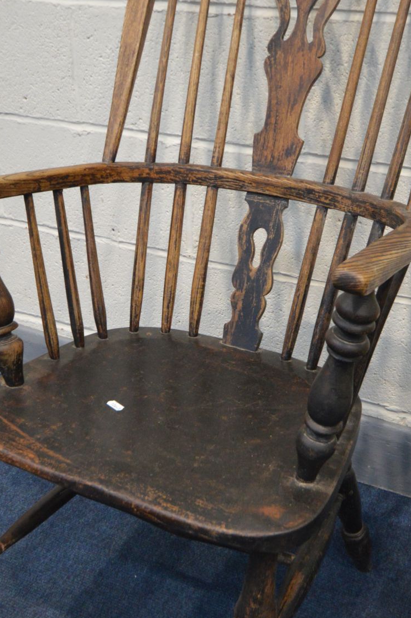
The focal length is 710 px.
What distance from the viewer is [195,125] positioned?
54.0 inches

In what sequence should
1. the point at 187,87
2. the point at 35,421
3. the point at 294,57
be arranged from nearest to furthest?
the point at 35,421 < the point at 294,57 < the point at 187,87

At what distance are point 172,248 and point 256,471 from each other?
45 cm

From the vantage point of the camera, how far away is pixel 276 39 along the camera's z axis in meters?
1.11

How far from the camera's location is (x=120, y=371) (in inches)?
42.5

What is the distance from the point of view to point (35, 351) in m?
1.79

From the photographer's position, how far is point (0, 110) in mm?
1568

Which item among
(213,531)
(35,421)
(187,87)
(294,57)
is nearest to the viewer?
(213,531)

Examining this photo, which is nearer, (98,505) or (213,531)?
(213,531)

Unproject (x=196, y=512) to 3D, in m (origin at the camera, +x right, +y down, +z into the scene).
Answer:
(-0.01, 0.23, 0.80)

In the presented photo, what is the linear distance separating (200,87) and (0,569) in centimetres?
97

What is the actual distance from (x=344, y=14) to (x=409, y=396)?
73cm

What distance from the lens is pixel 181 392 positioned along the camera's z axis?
1.04m

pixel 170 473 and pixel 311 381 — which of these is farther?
pixel 311 381

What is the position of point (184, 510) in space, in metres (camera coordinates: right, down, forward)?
(-0.02, 0.23, 0.80)

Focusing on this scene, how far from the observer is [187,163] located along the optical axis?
1.17m

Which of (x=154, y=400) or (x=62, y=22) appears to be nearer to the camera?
(x=154, y=400)

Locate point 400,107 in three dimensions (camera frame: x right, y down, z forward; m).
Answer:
(0.33, -0.34, 1.21)

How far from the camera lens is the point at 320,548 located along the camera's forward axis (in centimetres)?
103

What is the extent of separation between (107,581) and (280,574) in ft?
1.13

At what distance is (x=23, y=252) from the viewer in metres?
1.69

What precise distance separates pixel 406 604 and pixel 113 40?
46.2 inches

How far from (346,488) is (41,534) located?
0.60 metres
